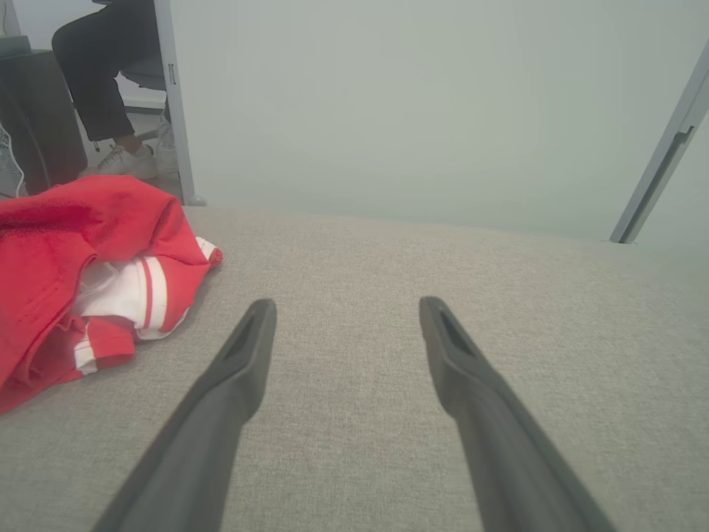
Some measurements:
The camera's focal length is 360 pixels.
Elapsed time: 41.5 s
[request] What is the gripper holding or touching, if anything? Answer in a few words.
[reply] Nothing; it's open and empty
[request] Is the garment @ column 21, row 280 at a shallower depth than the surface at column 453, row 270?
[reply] yes
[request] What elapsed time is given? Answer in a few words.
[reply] 41.5 seconds
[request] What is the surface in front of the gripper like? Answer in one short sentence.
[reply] It is a flat, light grey-beige surface with a woven texture.
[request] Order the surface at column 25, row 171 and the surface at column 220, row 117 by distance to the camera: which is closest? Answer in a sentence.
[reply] Of the two, the surface at column 25, row 171 and the surface at column 220, row 117, the one nearest the camera is the surface at column 220, row 117.
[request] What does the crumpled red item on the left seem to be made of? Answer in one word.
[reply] Fabric
